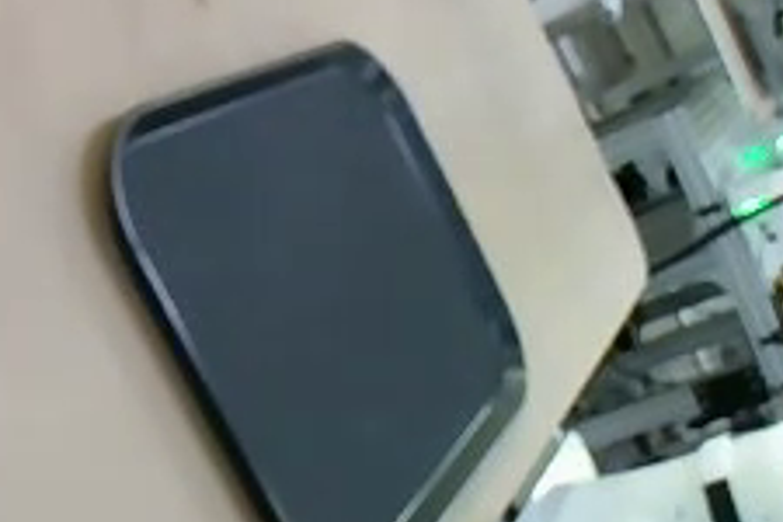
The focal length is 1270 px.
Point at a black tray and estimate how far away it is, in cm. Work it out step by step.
Position in the image: (301, 252)
Opposite edges: (219, 84), (434, 521)
Size in pixels = sqrt((434 - 219)**2 + (521 - 84)**2) = 487 px
Physical size ~ 26.2 cm
Depth = focal length * physical size / size in pixels = 1270 * 26.2 / 487 = 68.3 cm
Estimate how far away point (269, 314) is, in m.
0.63
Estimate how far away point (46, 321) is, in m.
0.49
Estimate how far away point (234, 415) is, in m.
0.56
